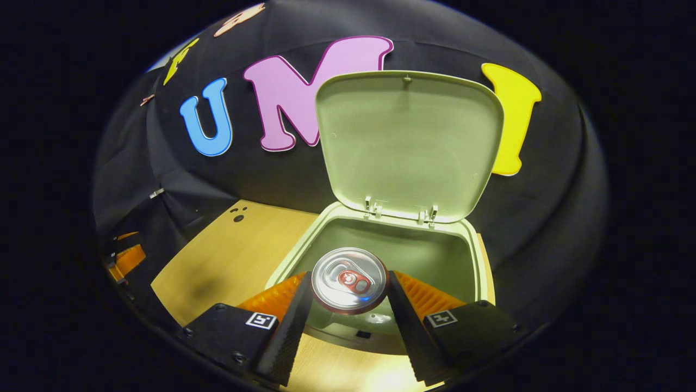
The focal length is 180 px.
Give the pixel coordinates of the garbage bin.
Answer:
(282,261)

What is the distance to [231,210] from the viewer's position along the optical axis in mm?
661

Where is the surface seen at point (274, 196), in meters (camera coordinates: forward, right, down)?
(0.584, -0.263, -0.027)

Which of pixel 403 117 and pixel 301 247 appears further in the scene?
pixel 301 247

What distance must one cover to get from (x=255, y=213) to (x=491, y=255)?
93.9 centimetres

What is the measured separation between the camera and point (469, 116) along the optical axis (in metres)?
0.11

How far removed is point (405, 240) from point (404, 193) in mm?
104

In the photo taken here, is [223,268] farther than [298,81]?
Yes

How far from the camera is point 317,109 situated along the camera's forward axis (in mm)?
151

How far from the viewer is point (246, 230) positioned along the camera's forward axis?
0.55m

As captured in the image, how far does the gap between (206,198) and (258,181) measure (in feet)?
1.36

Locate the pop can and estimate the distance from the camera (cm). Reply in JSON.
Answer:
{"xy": [349, 280], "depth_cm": 12.2}

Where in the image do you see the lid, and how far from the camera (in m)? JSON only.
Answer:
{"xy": [409, 141], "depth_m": 0.151}

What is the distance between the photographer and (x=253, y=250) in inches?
18.35

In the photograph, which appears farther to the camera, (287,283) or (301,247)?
(301,247)

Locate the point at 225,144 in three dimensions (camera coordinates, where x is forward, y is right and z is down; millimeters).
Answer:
(408, -374, -203)

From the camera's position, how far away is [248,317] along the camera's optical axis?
0.06 m

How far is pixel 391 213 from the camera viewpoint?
0.718ft

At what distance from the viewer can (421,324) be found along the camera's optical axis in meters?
0.07

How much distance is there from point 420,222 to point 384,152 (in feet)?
0.35
